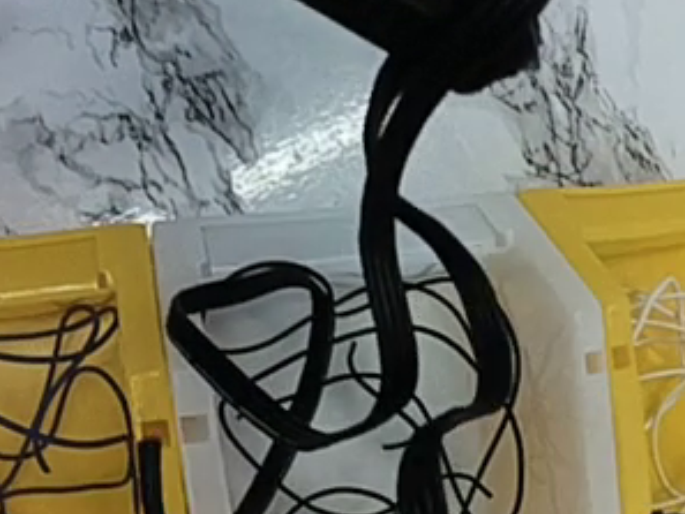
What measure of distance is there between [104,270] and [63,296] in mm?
14

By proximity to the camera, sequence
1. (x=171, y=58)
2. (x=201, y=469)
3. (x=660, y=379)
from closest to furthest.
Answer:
(x=201, y=469) < (x=171, y=58) < (x=660, y=379)

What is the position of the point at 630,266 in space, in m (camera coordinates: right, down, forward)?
(0.116, 0.005, 0.306)

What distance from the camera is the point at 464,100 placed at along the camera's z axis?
0.975 ft

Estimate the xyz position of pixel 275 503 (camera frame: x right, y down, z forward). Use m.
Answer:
(-0.024, 0.085, 0.266)

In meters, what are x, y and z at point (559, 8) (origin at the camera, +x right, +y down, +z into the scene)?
(0.090, -0.103, 0.311)

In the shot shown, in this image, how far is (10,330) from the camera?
24.6 cm

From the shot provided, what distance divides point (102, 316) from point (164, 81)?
84 mm

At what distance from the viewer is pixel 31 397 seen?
0.25 m

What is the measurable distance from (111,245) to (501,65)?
14.3cm

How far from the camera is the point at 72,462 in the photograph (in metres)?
0.25

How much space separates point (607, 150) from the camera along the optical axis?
1.023ft

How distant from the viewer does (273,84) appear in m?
0.28

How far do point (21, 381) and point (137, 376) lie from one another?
84mm

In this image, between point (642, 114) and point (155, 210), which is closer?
point (155, 210)

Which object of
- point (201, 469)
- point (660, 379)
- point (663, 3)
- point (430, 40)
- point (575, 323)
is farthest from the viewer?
point (663, 3)

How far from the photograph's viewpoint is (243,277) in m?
0.23

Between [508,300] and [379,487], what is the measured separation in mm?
83

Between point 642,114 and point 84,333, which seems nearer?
point 84,333

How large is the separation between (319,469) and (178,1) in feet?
0.57

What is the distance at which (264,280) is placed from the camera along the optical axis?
22.9 centimetres

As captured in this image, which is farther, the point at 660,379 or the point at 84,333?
the point at 660,379

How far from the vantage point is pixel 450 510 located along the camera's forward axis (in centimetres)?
28.0
